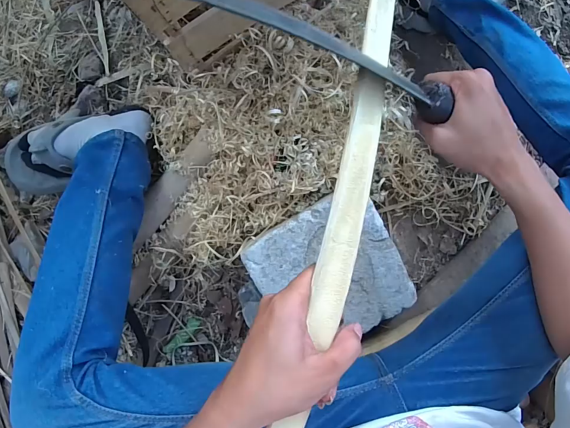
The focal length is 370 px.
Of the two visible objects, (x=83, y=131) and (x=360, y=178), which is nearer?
(x=360, y=178)

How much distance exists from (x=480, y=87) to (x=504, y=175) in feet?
0.257

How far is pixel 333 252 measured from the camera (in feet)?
0.872

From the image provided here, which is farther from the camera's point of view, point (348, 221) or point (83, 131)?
point (83, 131)

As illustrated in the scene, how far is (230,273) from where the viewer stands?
575 mm

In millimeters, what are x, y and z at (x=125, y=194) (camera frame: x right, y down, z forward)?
(-210, -28, 451)

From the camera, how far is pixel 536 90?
1.232 feet

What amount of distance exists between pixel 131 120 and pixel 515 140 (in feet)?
1.632

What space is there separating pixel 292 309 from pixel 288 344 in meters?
0.025

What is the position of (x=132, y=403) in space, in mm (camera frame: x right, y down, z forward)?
(-151, 188, 304)

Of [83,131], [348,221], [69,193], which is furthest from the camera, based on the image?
[83,131]

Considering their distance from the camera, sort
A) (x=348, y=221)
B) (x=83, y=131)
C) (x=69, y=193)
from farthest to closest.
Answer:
(x=83, y=131) → (x=69, y=193) → (x=348, y=221)

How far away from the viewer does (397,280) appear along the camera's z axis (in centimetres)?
49.4

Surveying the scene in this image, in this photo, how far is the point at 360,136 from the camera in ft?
0.903

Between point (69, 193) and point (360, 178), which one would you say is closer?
point (360, 178)

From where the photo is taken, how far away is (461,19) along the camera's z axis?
456 mm

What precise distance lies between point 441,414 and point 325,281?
8.27 inches

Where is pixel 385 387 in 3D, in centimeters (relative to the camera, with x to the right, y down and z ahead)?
(11.5, 18.9, 36.3)

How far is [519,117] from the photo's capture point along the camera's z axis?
42.1 cm

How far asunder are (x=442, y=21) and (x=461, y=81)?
0.311 m

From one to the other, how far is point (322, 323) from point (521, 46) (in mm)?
463

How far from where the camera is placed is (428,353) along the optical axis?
366mm

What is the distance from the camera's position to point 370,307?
496 mm
